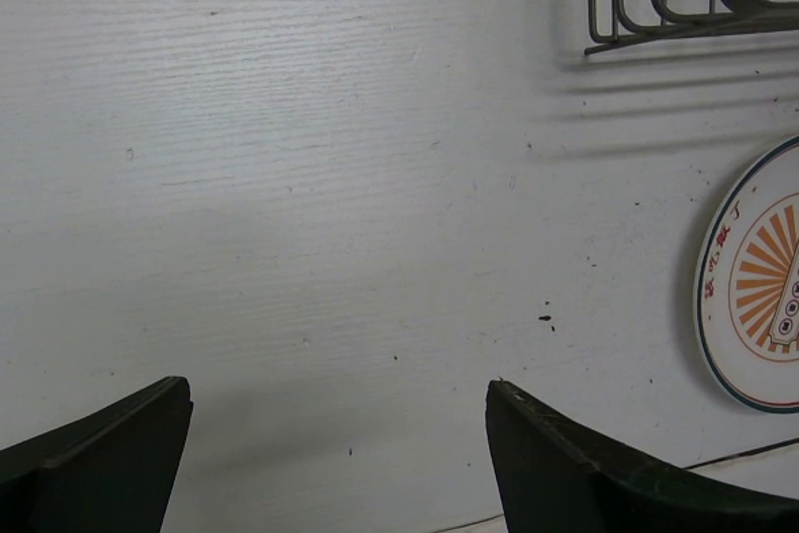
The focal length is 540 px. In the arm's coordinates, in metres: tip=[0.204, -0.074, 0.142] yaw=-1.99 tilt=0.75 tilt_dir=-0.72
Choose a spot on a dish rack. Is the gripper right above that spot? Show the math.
Dish rack: at (631, 23)
Where the gripper would land: (277, 321)
Error right in the picture ≈ 0.196 m
Error up in the picture ≈ 0.158 m
Picture right, in the arm's axes = (cos(yaw), sin(yaw)) = (cos(-1.99), sin(-1.99)) = (-0.407, -0.913)
Picture up, in the arm's axes = (-sin(yaw), cos(yaw)) = (0.913, -0.407)
Move = error right * picture right + error up * picture up = 0.196 * (-0.407, -0.913) + 0.158 * (0.913, -0.407) = (0.064, -0.243) m
Goal = tip + move = (0.204, -0.074) + (0.064, -0.243) = (0.268, -0.317) m
Length of the move = sqrt(0.064^2 + (-0.243)^2) = 0.251 m
Lined up (within 0.02 m)? 0.251 >= 0.02, so no
